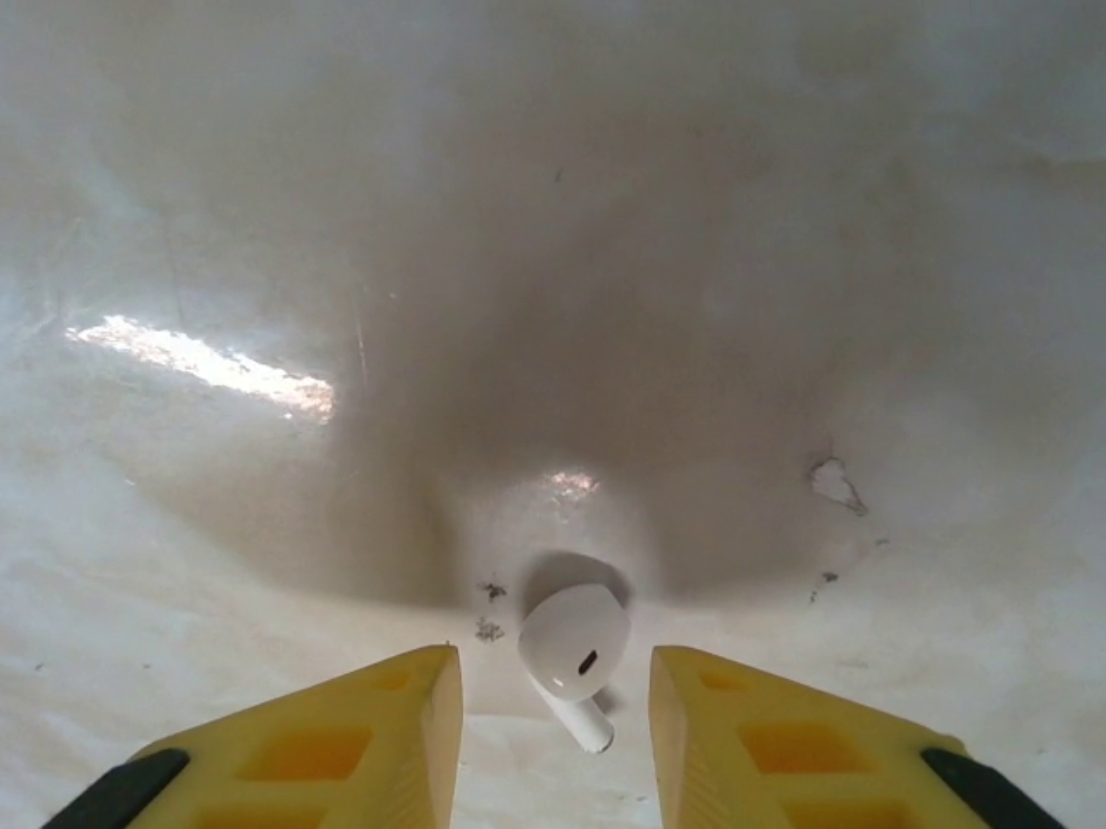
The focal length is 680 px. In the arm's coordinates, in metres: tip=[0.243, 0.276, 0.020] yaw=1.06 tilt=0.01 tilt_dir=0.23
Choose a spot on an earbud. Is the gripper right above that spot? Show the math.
Earbud: at (574, 643)
Spot straight below the gripper: (557, 674)
Gap right in the image ≈ 0.003 m
Gap up in the image ≈ 0.004 m
Image right, in the arm's axes = (cos(yaw), sin(yaw)) = (cos(1.06), sin(1.06)) = (0.489, 0.872)
Image up, in the arm's axes = (-sin(yaw), cos(yaw)) = (-0.872, 0.489)
Move = gap right * image right + gap up * image up = 0.003 * (0.489, 0.872) + 0.004 * (-0.872, 0.489) = (-0.002, 0.005) m
Goal = tip + move = (0.243, 0.276) + (-0.002, 0.005) = (0.241, 0.281) m
Distance to move = sqrt((-0.002)^2 + 0.005^2) = 0.005 m
Lined up (within 0.02 m)? 0.005 < 0.02, so yes
